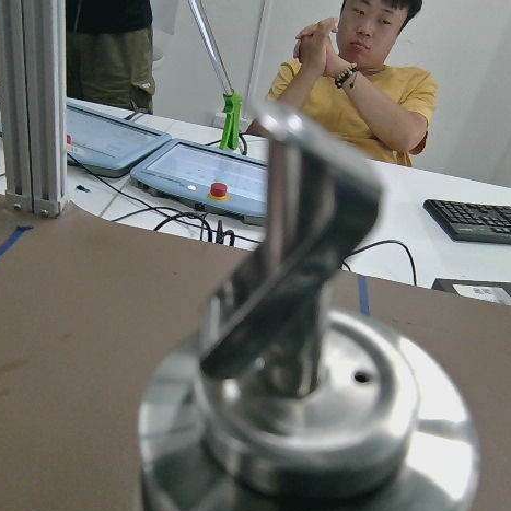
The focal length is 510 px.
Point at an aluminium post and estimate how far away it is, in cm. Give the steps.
Location: (37, 109)
Endpoints: (1, 109), (64, 108)
Span in the image = sqrt((64 - 1)^2 + (109 - 108)^2) = 63 px
True span: about 6.4 cm
Depth = focal length * true span / span in the image = 510 * 6.4 / 63 = 51.8 cm
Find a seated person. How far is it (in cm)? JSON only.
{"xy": [363, 66], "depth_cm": 146.9}
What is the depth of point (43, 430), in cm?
37.3
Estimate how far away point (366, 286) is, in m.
0.60
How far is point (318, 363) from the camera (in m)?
0.14
